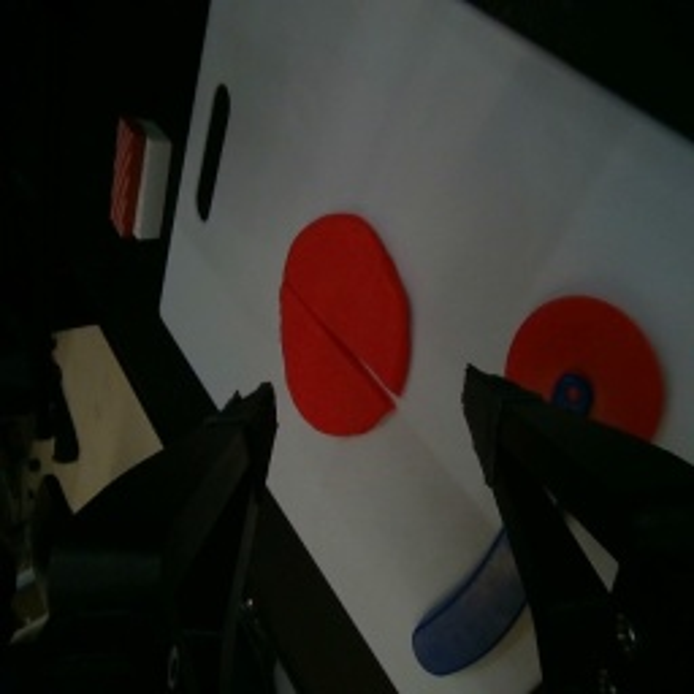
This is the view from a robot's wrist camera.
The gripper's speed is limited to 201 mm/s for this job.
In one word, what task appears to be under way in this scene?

Cutting

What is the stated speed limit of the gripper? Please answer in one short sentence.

The gripper's speed limit is 201 mm/s.

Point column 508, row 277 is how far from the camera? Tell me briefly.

Approximately 8.1 in.

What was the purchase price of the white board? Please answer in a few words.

The photo cannot show that.

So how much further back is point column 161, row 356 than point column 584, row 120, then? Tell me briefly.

Around 9.7 in deeper.

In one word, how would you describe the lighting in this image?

Dim

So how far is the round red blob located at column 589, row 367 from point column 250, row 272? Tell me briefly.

Somewhere around 9.1 in.

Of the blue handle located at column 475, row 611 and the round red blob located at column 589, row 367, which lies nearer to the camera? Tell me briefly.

Going with the round red blob.

